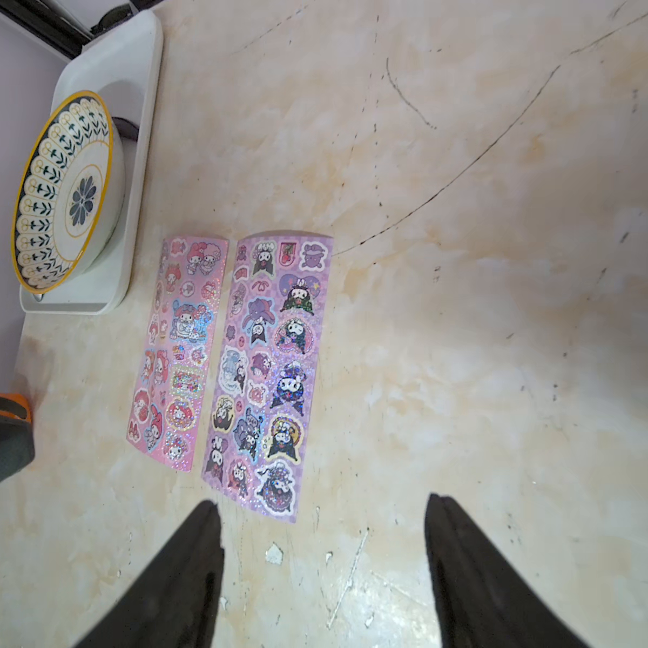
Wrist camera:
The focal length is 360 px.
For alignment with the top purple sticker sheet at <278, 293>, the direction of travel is left.
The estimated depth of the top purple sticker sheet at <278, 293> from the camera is 10 inches.
